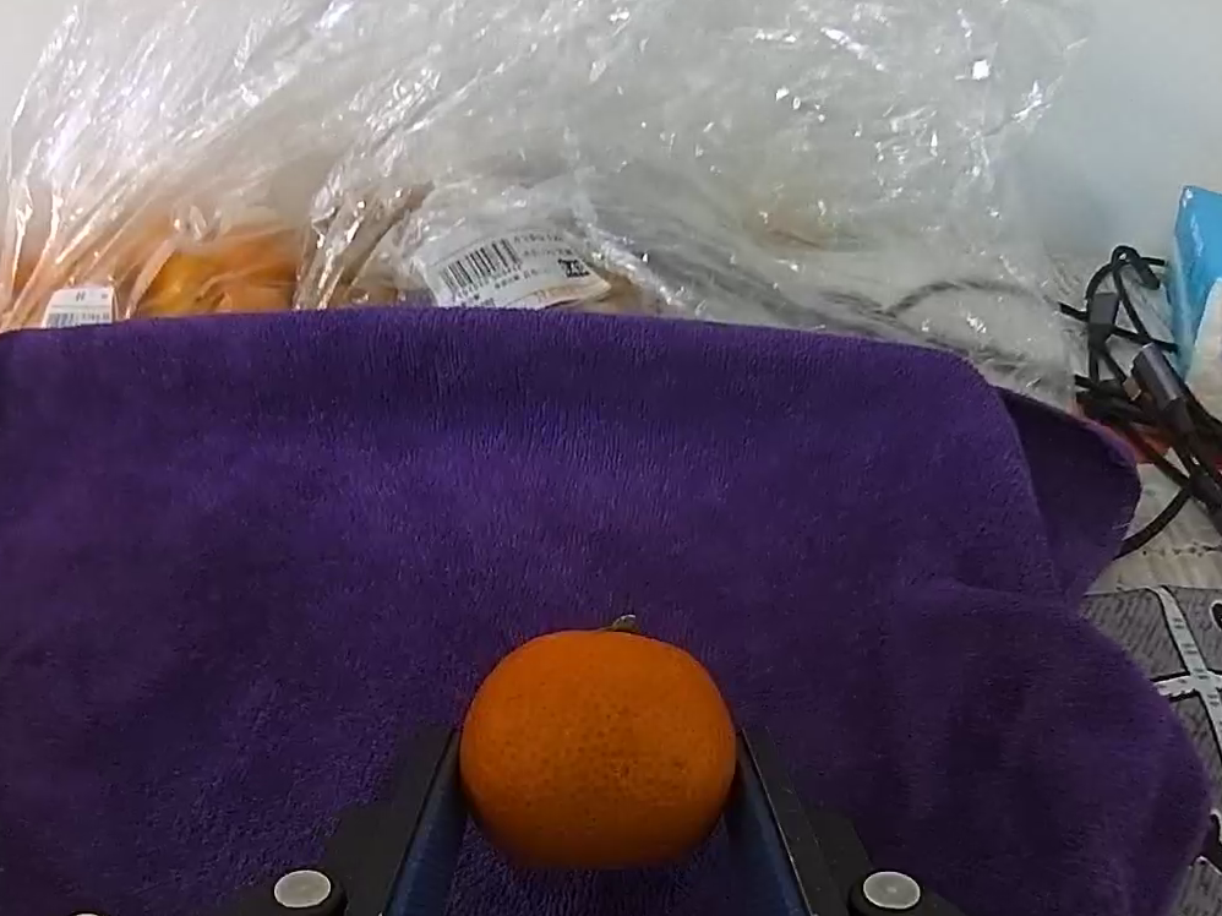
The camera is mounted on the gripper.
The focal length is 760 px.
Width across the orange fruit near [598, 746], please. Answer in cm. Looks like 3.9 centimetres.
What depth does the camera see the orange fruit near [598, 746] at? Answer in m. Roughly 0.098 metres.
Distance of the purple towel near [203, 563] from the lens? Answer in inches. Maybe 7.1 inches.
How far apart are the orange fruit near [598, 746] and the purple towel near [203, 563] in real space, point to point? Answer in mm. Roughly 134 millimetres in a straight line.
